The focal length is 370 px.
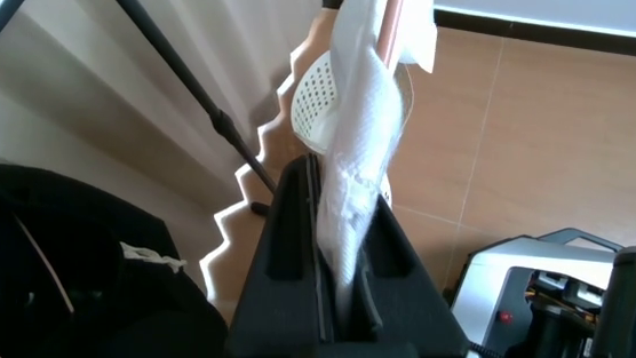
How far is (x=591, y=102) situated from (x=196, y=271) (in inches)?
61.95

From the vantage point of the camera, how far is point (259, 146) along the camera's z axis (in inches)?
59.24

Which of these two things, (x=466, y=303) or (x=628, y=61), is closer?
(x=466, y=303)

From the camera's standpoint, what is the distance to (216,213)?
4.448 feet

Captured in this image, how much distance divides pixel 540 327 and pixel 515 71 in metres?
0.974

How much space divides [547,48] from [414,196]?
80.4cm

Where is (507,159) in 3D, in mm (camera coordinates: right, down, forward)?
(686, -71, 1391)

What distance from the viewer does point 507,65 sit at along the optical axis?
4.982 ft

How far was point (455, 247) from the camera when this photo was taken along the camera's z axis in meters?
1.313

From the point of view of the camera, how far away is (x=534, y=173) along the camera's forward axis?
1.357 meters

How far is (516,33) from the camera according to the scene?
5.062 ft

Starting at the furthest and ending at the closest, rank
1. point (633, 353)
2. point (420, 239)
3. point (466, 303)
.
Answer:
point (420, 239), point (466, 303), point (633, 353)

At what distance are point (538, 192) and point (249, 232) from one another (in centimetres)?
104.7

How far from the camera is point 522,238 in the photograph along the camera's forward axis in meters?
1.066

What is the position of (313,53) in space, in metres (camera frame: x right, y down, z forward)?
(-0.018, -0.524, 1.554)

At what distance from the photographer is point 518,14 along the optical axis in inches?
59.84

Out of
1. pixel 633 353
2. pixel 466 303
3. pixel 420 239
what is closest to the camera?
pixel 633 353

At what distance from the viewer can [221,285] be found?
1.387 meters

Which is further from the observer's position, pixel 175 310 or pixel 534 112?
pixel 534 112

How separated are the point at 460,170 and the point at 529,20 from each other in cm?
69.2

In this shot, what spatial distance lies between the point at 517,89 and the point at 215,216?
1.253m

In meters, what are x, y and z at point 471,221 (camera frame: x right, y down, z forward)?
(0.538, 0.149, 1.335)

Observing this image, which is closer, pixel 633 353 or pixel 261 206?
pixel 633 353
